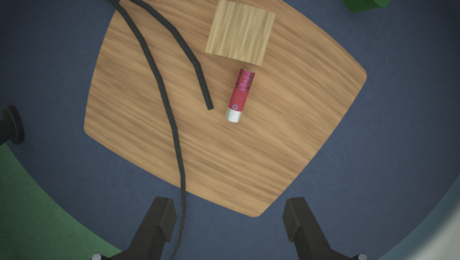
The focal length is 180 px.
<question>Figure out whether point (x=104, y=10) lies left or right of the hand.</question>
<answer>left</answer>
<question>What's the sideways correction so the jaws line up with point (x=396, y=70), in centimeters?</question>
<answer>right 21.4 cm</answer>
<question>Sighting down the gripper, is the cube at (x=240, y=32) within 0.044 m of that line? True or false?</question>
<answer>false</answer>
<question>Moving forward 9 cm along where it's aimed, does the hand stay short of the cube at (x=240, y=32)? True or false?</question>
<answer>false</answer>
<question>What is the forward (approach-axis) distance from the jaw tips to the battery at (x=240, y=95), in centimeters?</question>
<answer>8.8 cm</answer>
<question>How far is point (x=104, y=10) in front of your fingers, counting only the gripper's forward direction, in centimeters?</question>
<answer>10.3 cm</answer>
